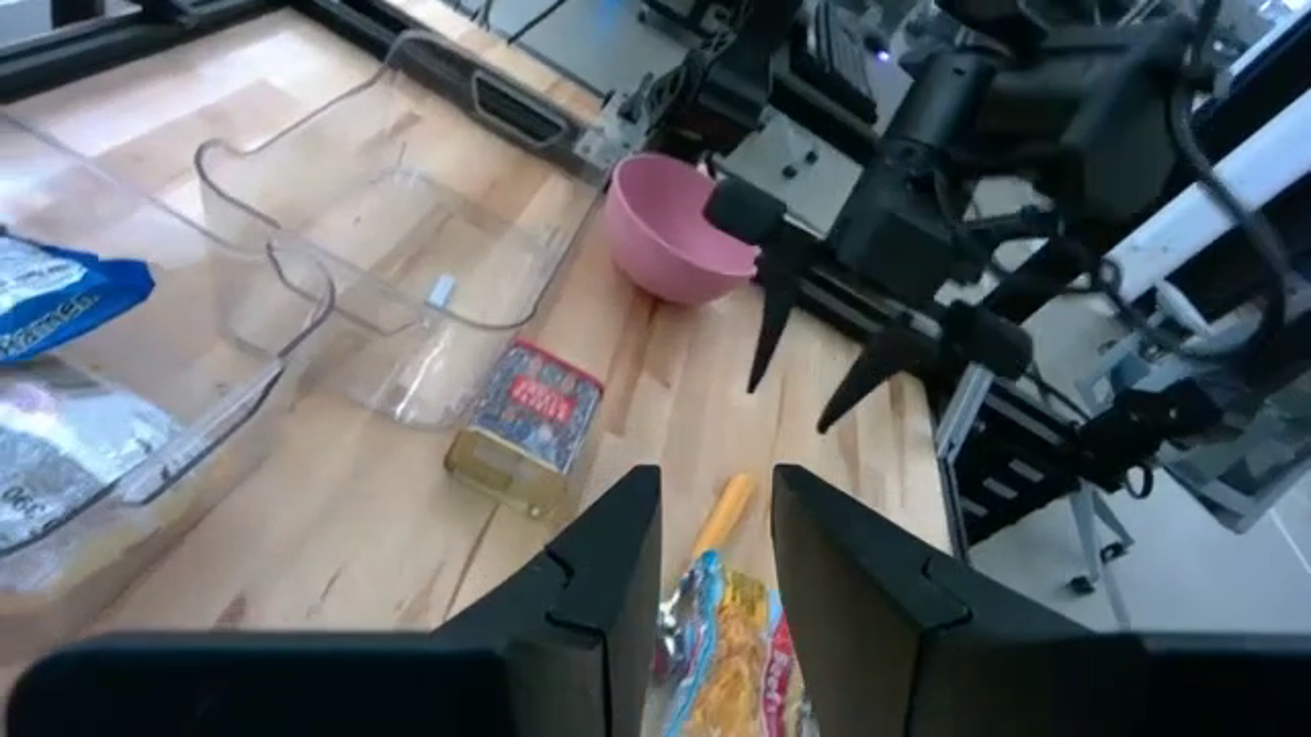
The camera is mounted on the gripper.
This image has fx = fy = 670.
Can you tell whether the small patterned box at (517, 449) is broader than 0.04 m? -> Yes.
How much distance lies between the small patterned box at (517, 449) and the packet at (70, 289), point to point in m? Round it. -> 0.20
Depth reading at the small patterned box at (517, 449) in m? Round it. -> 0.35
